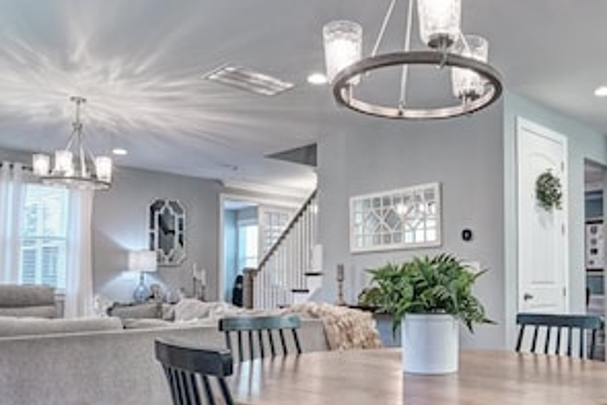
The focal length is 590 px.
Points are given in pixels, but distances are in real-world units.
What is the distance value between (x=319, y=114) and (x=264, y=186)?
14.2 feet

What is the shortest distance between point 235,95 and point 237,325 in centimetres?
328

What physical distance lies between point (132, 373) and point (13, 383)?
1.75 feet

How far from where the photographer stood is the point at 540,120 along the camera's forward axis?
5.20m

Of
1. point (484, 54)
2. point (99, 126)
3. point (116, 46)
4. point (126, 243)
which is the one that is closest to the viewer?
point (484, 54)

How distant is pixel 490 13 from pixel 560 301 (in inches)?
115

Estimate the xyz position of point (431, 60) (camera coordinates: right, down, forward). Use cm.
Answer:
(39, -42, 179)

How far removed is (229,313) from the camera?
4.05 m

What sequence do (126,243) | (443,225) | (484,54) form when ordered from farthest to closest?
1. (126,243)
2. (443,225)
3. (484,54)

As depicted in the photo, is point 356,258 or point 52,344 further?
point 356,258

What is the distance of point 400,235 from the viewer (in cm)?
559

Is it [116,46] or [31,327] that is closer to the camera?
[31,327]

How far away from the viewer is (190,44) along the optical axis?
4.18 metres

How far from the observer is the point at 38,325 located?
3.02 m

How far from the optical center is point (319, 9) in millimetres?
3537

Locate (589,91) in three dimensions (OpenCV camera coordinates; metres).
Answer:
(2.42, -0.93, 4.79)

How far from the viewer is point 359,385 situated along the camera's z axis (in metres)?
1.48

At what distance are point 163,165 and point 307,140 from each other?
2.56 meters

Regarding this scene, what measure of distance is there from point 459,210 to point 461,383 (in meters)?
3.74

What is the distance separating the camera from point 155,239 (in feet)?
28.9

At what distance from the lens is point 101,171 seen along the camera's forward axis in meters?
5.76

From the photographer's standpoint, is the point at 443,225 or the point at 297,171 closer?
the point at 443,225

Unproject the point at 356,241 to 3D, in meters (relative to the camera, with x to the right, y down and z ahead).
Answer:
(0.58, 0.41, 6.01)
